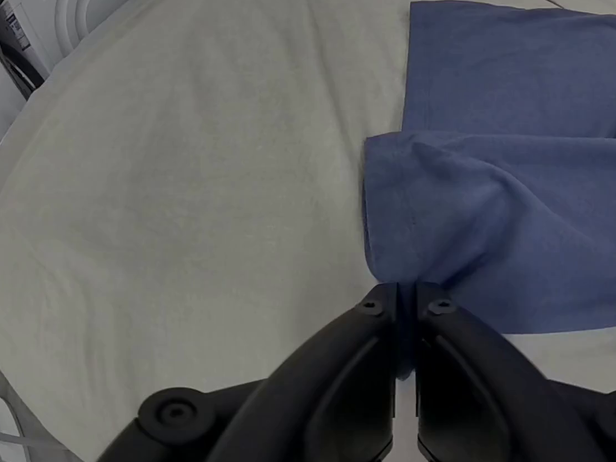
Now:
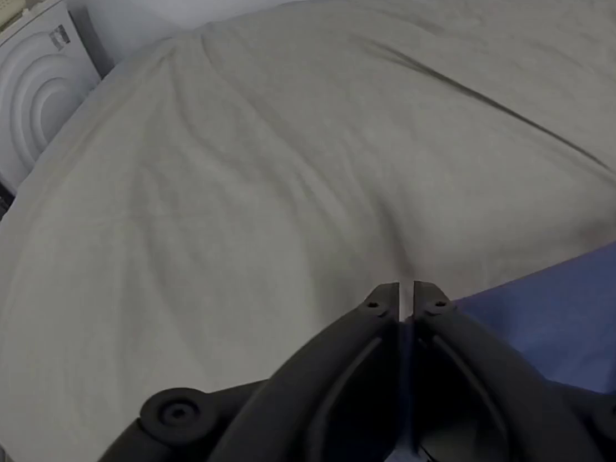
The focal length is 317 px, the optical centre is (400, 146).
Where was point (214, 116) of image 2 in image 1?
out of view
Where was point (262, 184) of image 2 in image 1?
[330, 31]
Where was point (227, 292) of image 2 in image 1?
[280, 111]
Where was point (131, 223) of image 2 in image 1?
[179, 67]
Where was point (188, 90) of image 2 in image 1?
out of view
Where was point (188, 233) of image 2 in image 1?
[244, 68]
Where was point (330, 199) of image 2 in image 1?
[400, 44]
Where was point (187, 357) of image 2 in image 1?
[216, 174]
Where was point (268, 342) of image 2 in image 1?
[319, 155]
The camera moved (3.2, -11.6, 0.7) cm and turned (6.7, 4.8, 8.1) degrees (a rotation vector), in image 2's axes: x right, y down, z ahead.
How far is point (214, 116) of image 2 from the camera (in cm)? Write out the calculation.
In image 1: out of view, so can't triangulate
Estimated depth ≈ 43.1 cm
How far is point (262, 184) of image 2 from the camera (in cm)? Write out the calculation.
In image 1: (330, 31)
Lens distortion: too large to triangulate
Estimated depth ≈ 32.8 cm
